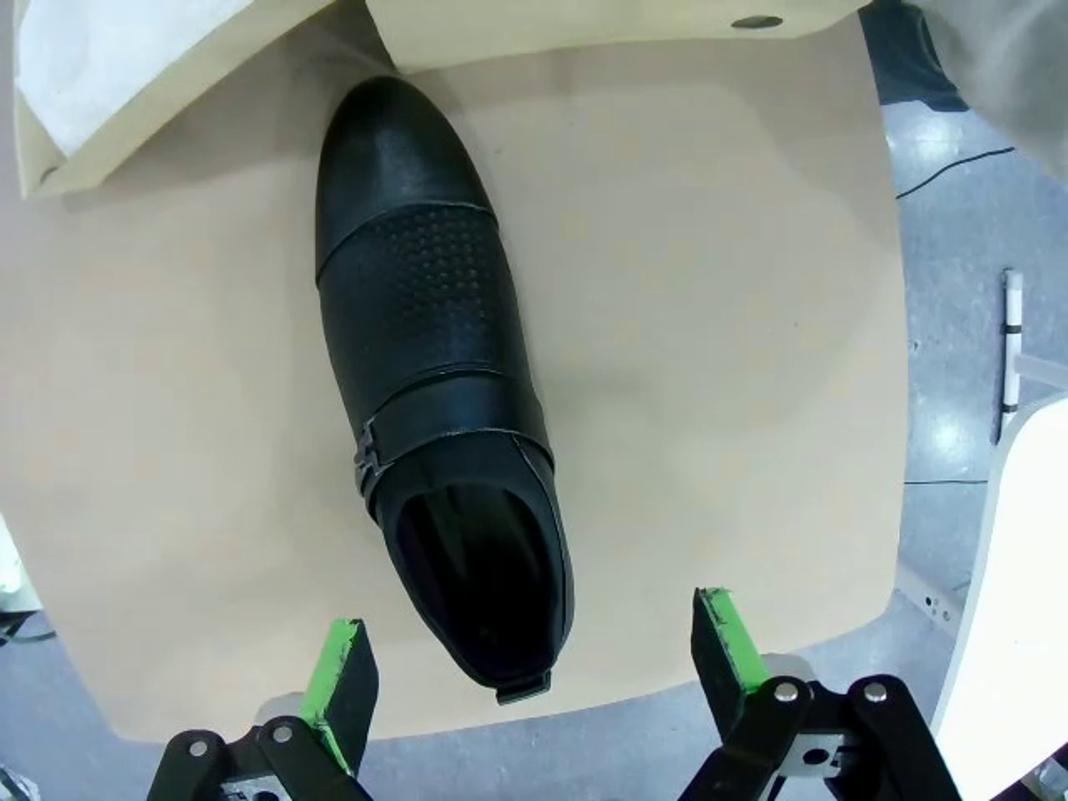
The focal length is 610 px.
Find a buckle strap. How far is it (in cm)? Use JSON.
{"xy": [454, 404], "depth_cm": 21.3}
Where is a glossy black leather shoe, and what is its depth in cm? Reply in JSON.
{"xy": [418, 292], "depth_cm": 22.7}
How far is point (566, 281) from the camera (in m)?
0.291
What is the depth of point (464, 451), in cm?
20.7
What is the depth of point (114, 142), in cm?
20.1
